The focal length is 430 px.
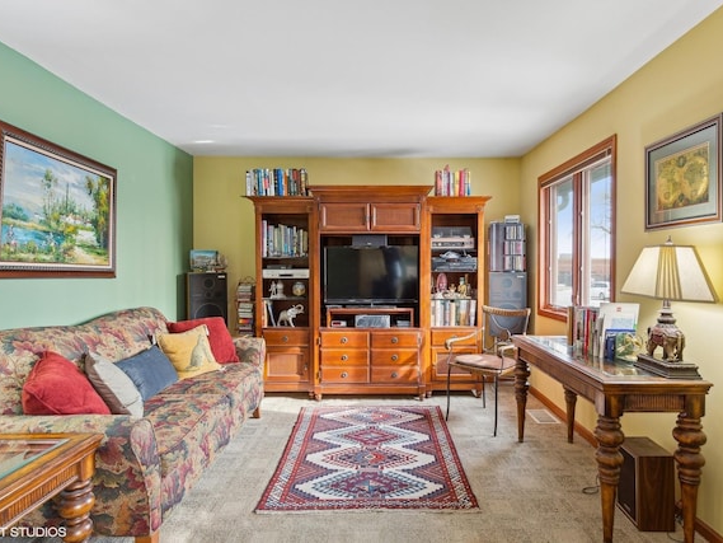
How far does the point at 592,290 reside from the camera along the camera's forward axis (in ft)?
11.2

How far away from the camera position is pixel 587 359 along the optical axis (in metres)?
2.33

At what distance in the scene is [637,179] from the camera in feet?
8.76

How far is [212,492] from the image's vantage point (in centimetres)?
249

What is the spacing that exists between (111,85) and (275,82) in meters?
1.14

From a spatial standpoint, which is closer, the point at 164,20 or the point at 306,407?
the point at 164,20

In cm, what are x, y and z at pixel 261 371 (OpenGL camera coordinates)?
(-86, -86, -369)

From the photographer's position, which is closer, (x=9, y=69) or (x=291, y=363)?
(x=9, y=69)

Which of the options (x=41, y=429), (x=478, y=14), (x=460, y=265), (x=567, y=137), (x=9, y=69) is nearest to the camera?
(x=41, y=429)

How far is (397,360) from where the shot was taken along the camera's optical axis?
417 cm

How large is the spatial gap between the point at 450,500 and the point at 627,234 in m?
2.00

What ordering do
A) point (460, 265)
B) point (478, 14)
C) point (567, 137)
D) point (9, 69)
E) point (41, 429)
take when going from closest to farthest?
point (41, 429), point (478, 14), point (9, 69), point (567, 137), point (460, 265)

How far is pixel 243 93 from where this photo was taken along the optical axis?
305cm

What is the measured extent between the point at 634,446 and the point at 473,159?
133 inches

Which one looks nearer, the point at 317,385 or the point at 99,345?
the point at 99,345

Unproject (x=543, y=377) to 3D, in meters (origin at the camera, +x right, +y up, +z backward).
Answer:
(1.73, -1.01, -4.07)

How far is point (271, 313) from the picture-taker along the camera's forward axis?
4.38 m

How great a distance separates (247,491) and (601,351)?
216cm

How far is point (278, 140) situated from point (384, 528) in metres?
3.35

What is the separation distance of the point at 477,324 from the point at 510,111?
80.1 inches

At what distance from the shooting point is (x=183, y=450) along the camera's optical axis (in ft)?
7.08

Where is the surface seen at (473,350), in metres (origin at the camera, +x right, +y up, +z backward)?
(1.11, -0.78, -4.26)

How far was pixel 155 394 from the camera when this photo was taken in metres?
2.79
